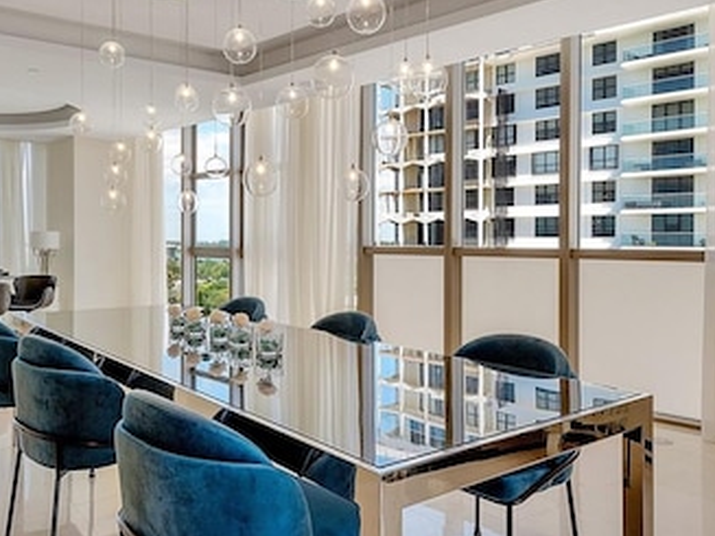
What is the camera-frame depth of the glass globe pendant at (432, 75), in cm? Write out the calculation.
Edge pixels: (427, 57), (432, 97)
Real span across the view: about 18.9 cm
Apparent span = sqrt((432 - 427)^2 + (97 - 57)^2) = 40 px
Focal length: about 650 px
Distance = focal length * real span / apparent span = 650 * 18.9 / 40 = 307.1 cm
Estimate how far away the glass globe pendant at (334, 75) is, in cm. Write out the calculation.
Edge pixels: (333, 52), (333, 98)
Real span across the view: about 21.4 cm
Apparent span = 98 - 52 = 46 px
Distance = focal length * real span / apparent span = 650 * 21.4 / 46 = 302.4 cm
